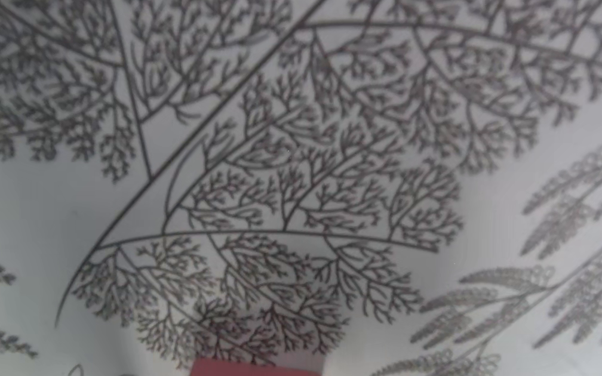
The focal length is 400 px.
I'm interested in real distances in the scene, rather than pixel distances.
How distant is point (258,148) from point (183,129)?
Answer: 0.013 metres
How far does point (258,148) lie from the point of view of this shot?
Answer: 0.073 metres
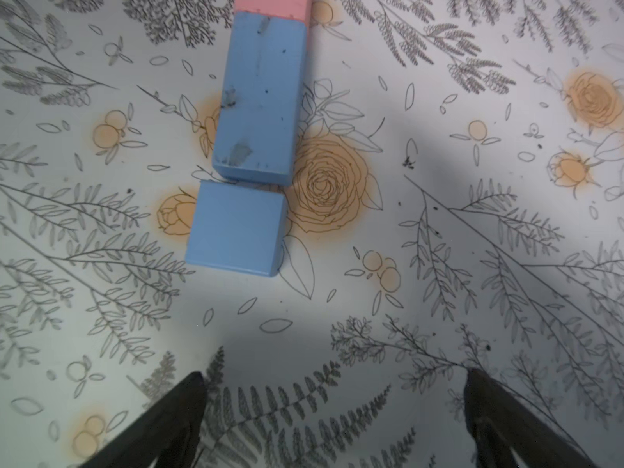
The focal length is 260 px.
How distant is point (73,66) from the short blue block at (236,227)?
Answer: 0.102 metres
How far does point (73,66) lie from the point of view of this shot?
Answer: 0.123 metres
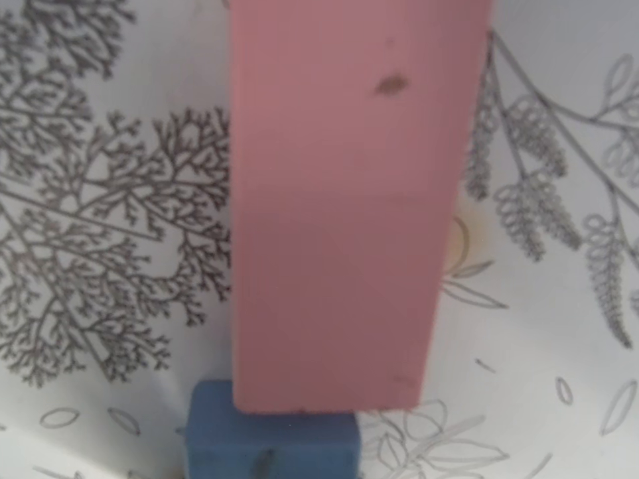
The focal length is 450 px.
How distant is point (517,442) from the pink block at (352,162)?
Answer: 0.075 metres
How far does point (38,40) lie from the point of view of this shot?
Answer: 0.057 metres
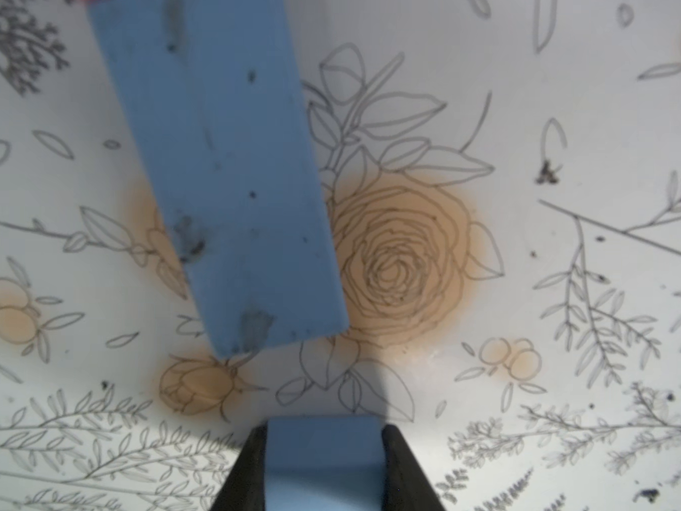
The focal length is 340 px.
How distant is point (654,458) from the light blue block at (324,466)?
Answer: 0.111 metres
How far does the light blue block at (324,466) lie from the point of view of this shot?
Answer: 0.082 metres
